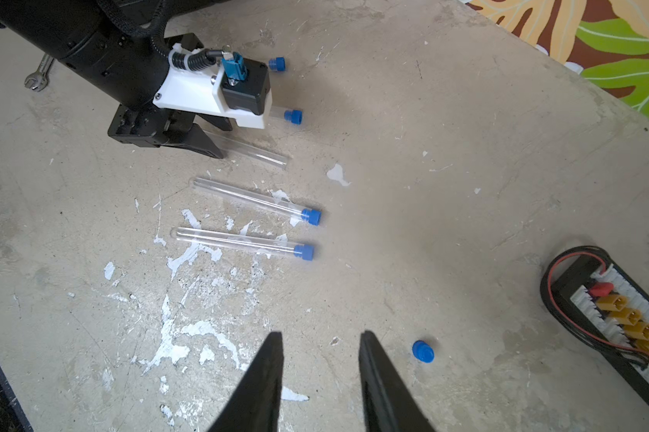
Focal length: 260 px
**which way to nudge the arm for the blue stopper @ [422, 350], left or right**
right

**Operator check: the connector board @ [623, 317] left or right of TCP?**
right

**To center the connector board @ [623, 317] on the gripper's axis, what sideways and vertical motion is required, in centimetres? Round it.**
right: 28 cm, down: 11 cm

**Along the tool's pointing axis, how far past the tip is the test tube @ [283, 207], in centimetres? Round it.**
approximately 20 cm

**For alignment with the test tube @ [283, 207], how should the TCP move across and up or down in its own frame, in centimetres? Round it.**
left: 4 cm, down: 6 cm

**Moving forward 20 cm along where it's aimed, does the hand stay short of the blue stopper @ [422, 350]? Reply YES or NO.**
NO

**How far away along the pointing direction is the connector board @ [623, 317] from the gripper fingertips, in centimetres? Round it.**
approximately 11 cm

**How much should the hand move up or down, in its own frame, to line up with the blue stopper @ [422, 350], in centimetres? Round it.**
down: 14 cm

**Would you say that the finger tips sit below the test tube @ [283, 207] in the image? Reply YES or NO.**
YES

